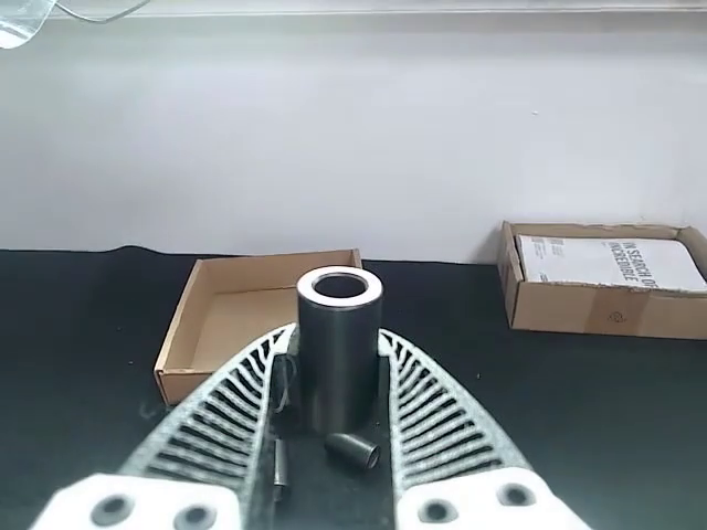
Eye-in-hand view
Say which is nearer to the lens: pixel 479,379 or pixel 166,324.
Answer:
Pixel 479,379.
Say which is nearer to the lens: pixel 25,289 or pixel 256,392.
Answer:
Pixel 256,392.
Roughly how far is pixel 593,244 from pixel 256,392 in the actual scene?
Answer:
About 0.427 m.
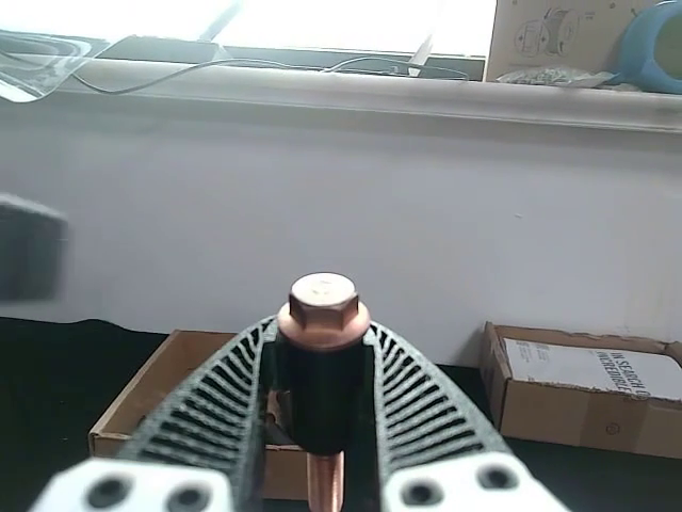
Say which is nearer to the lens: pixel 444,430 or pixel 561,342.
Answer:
Pixel 444,430.
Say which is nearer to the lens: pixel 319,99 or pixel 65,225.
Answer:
Pixel 319,99.
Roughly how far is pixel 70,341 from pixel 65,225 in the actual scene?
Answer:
About 0.118 m.
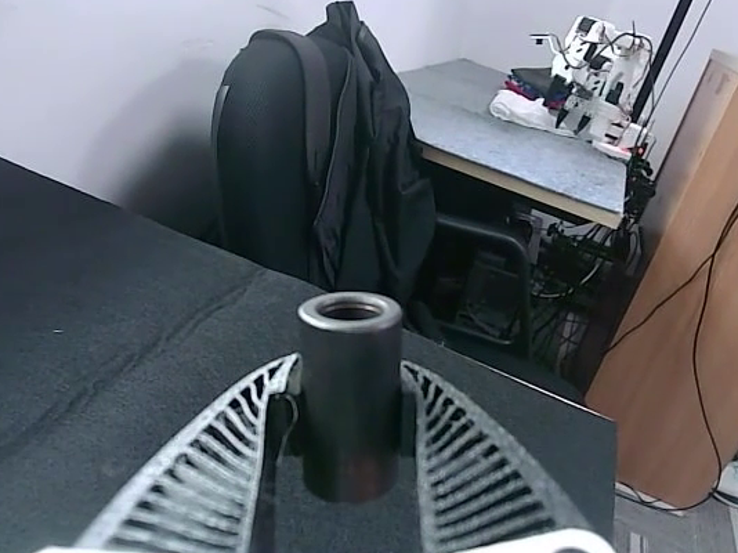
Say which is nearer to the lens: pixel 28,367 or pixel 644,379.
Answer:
Pixel 28,367.
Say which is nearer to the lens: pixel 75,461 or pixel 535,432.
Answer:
Pixel 75,461.
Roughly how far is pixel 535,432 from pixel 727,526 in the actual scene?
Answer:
About 1.039 m.
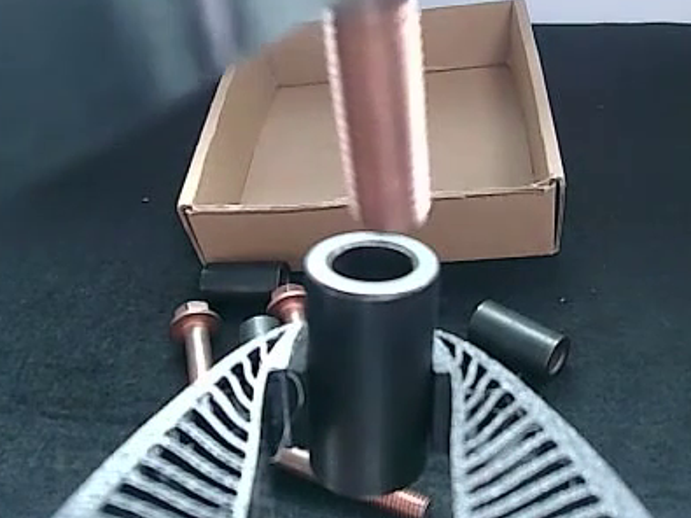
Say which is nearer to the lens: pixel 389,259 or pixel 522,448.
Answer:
Pixel 522,448.
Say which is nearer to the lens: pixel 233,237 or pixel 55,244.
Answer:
Pixel 233,237.
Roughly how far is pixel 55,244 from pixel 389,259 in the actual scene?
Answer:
About 0.336 m.
